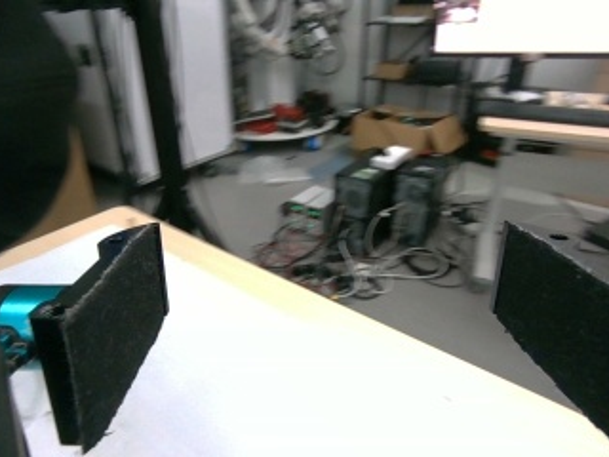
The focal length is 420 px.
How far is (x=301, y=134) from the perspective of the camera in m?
2.928

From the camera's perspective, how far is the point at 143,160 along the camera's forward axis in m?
2.134

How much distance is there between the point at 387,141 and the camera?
8.594ft

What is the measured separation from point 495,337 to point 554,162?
0.742 meters

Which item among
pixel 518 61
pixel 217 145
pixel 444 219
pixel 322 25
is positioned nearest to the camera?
pixel 518 61

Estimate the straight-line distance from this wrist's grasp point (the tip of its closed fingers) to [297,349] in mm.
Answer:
370

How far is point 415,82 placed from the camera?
290.4 centimetres

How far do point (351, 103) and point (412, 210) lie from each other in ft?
6.256

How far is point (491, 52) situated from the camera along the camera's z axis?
1457 mm

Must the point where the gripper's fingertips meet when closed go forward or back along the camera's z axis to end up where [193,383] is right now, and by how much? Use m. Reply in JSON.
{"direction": "forward", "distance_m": 0.303}

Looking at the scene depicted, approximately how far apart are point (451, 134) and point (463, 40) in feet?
3.812

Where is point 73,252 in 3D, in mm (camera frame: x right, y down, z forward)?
(-365, 38, 635)

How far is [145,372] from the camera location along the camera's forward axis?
42.6 centimetres

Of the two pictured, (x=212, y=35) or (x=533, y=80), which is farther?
(x=533, y=80)

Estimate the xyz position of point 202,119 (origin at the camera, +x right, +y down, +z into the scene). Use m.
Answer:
(-0.568, -0.611, 2.280)

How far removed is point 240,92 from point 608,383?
10.594 ft

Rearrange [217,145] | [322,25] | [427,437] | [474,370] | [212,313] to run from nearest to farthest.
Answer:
[427,437] → [474,370] → [212,313] → [217,145] → [322,25]

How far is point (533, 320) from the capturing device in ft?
0.297

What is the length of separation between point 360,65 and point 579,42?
1977 mm

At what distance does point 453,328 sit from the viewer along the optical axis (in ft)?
4.745

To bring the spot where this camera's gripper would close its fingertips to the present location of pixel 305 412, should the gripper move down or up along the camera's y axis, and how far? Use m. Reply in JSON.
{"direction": "down", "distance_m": 0.167}

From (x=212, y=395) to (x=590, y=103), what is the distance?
5.214ft

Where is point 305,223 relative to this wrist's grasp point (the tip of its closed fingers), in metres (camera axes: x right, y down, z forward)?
(-0.001, -0.029, 1.832)

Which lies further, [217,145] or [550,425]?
[217,145]

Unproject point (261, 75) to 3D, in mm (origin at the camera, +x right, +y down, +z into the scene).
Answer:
(-319, -1135, 3046)

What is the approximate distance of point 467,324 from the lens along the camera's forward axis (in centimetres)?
145.9

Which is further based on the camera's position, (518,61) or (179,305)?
(518,61)
